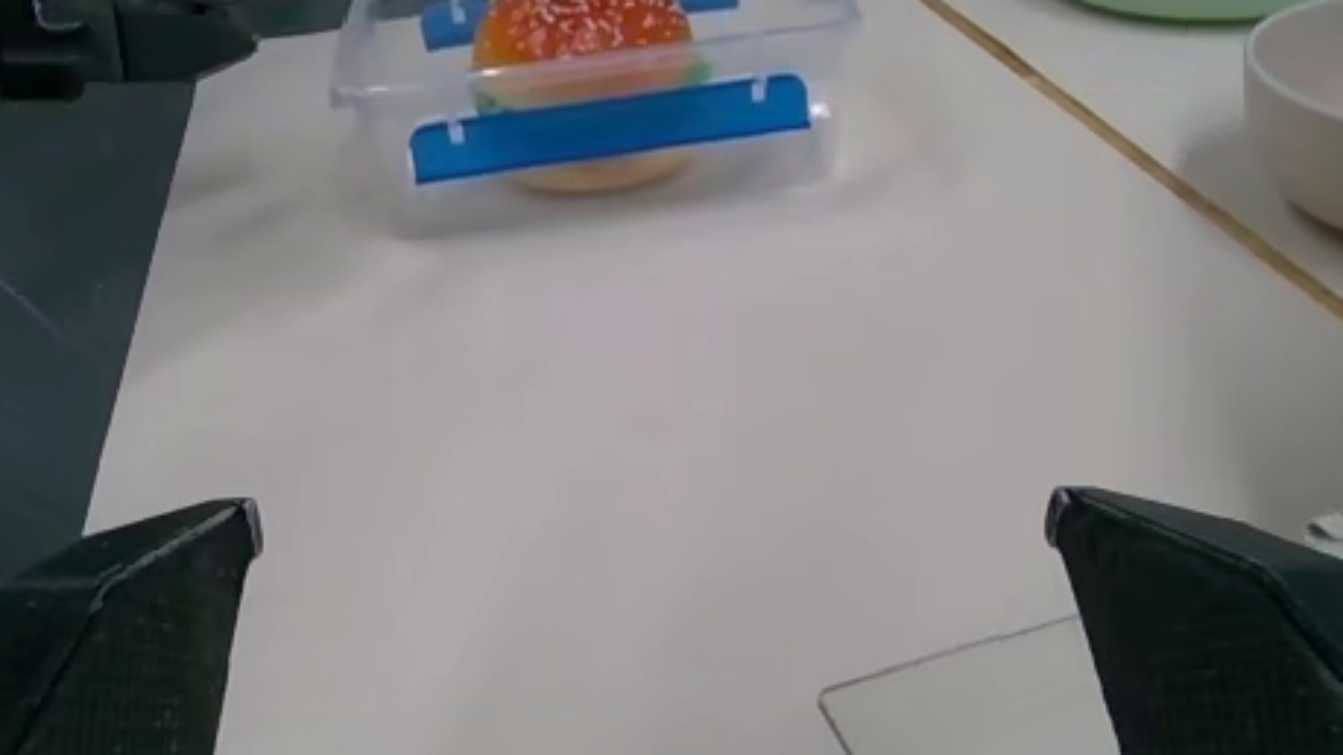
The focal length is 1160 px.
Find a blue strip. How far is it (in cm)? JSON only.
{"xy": [721, 112], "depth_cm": 43.2}
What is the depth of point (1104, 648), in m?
0.093
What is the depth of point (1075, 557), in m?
0.098
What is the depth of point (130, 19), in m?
0.402
